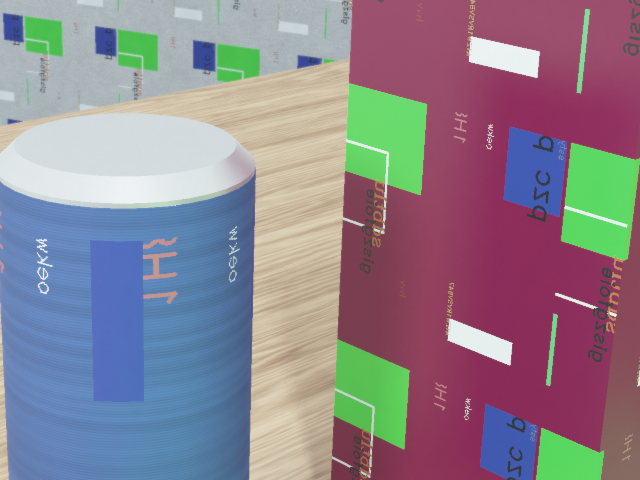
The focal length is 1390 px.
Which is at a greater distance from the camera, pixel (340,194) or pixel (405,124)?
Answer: pixel (340,194)
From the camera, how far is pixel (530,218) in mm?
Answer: 316 millimeters
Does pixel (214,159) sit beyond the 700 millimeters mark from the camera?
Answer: no
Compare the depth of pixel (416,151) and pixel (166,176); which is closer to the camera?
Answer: pixel (166,176)
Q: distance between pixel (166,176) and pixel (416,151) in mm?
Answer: 89 millimeters
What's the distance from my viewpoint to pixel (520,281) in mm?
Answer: 322 millimeters
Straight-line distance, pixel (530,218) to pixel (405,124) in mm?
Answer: 41 millimeters
